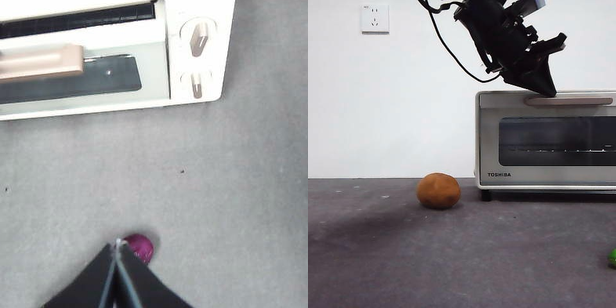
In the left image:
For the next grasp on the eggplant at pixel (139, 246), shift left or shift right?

Looks like right.

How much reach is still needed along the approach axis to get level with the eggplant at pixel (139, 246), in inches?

Estimated 9.1 in.

